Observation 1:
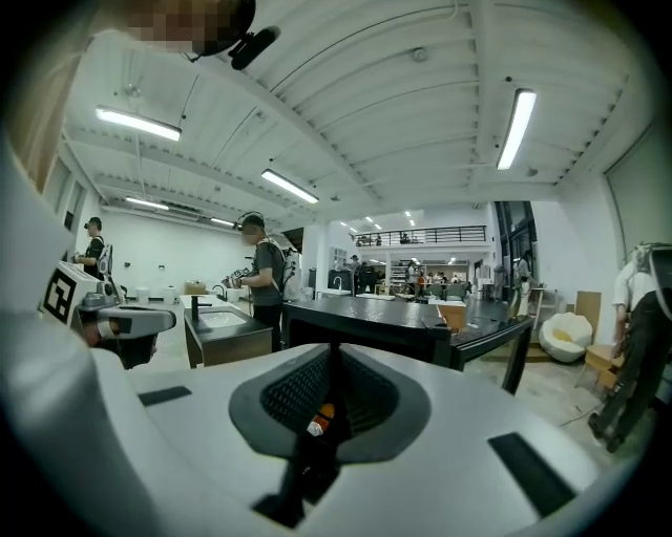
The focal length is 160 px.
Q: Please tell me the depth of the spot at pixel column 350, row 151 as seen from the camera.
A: 2.14 m
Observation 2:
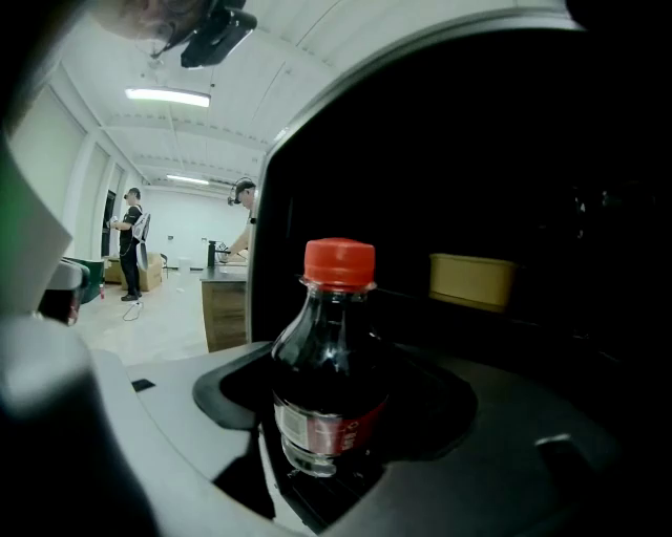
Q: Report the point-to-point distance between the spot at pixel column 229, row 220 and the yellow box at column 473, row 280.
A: 6.59 m
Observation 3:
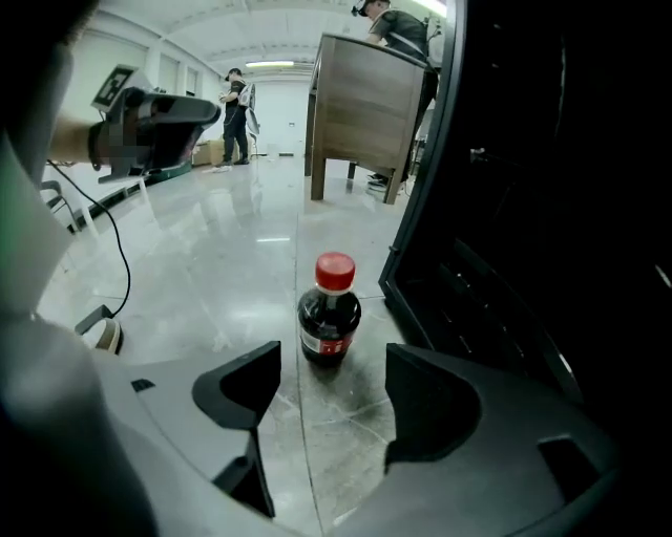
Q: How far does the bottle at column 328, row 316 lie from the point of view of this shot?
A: 0.15 m
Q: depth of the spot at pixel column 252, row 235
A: 0.44 m
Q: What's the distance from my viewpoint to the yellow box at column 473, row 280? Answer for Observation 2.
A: 0.14 m
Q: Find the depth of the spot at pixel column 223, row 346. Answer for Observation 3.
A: 0.19 m
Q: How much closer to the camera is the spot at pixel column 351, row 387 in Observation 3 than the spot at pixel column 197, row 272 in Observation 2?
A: 4.27 m
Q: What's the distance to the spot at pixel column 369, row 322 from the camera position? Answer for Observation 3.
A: 0.26 m
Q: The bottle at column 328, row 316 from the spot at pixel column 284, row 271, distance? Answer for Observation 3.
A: 0.22 m
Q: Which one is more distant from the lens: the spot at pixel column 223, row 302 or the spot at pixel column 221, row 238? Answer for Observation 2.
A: The spot at pixel column 221, row 238
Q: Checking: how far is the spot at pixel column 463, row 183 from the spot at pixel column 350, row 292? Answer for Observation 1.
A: 3.59 m
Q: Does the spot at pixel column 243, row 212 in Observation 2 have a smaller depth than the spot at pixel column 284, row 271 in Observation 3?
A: Nope
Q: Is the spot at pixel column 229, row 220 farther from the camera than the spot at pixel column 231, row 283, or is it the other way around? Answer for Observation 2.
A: The spot at pixel column 229, row 220
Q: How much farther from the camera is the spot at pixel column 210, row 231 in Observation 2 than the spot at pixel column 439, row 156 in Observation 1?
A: 2.80 m
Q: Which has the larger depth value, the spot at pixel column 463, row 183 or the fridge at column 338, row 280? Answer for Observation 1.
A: The fridge at column 338, row 280
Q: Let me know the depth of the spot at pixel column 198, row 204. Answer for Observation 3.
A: 0.64 m
